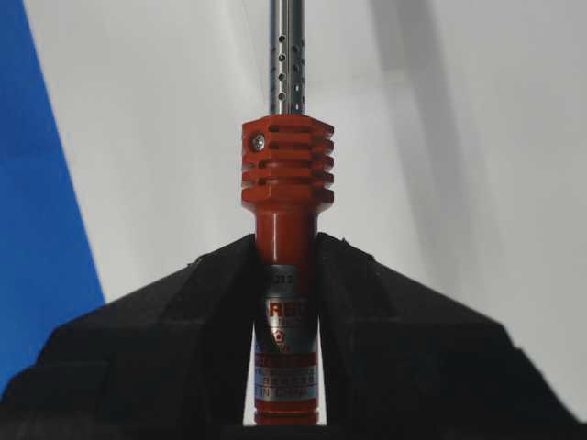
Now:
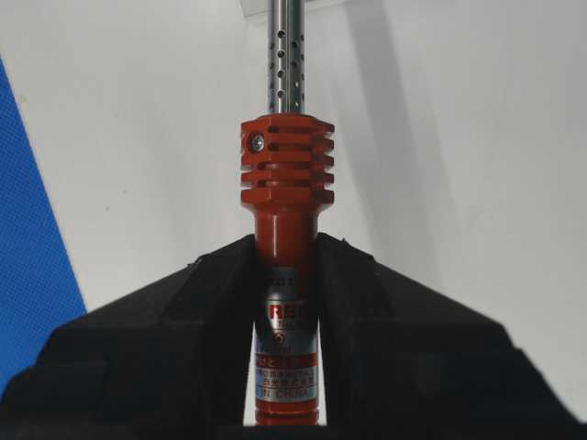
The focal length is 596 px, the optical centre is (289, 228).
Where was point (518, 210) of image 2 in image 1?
[497, 262]
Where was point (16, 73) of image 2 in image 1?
[68, 134]
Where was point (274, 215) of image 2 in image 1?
moved
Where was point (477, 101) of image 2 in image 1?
[460, 167]
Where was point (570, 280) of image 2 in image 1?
[543, 325]
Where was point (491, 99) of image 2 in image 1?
[472, 166]
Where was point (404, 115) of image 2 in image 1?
[398, 177]
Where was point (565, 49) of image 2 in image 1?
[535, 126]
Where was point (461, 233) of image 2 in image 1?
[447, 281]
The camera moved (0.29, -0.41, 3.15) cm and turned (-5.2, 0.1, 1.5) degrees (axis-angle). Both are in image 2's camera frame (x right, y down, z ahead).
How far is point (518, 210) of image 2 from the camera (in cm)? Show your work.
Match in image 1: (497, 262)
Lens distortion: small
Without the rotation = (497, 262) rotated by (5.2, -0.1, -1.5) degrees = (496, 202)
Disparity in x = 496 - 518 = -22 px
Pixels from centre = 496 - 289 = 207 px
Depth = (focal length * move right - pixels from centre * move ahead) / disparity = (596 * 0.29 - 207 * 3.15) / (-22) = (172.84 - 652.05) / (-22) = -479.21 / (-22) = 21.8 cm
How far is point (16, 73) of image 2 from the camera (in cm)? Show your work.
Match in image 1: (68, 134)
Lens distortion: small
Without the rotation = (68, 134) rotated by (5.2, -0.1, -1.5) degrees = (60, 84)
Disparity in x = 60 - 16 = 44 px
Pixels from centre = 60 - 289 = -229 px
Depth = (focal length * move right - pixels from centre * move ahead) / disparity = (596 * 0.29 - (-229) * 3.15) / 44 = (172.84 - (-721.35)) / 44 = 894.19 / 44 = 20.3 cm
